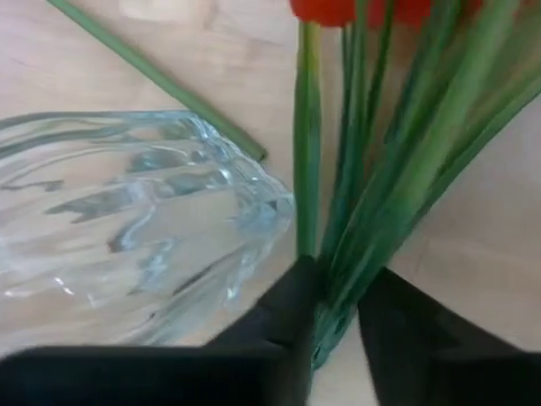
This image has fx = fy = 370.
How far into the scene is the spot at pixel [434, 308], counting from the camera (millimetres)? 70 mm.
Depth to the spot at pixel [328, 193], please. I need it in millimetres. 101 mm.
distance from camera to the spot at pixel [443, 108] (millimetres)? 90 mm.
